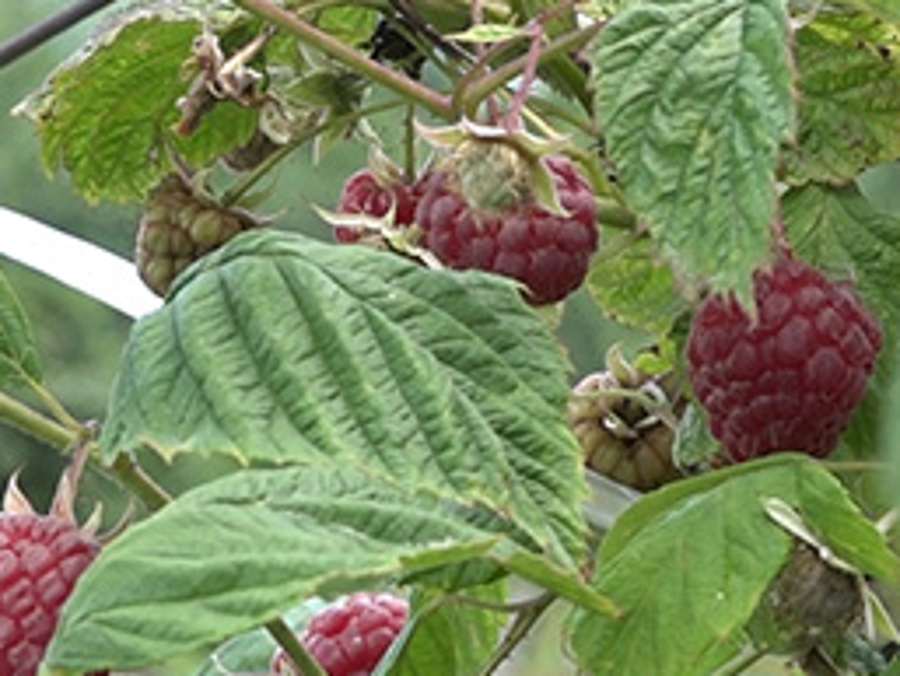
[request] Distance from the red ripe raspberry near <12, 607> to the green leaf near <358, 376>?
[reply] Around 4.5 centimetres.
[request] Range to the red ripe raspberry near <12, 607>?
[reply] Around 43.3 centimetres.
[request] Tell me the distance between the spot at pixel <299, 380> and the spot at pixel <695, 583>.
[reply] Around 5.4 centimetres.
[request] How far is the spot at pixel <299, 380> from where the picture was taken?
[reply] Around 43.4 centimetres.
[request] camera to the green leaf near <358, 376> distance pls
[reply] Around 43.6 centimetres.
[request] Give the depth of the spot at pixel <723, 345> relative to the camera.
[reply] Around 45.7 centimetres.
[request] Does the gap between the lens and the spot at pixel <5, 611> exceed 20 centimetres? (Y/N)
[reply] Y.
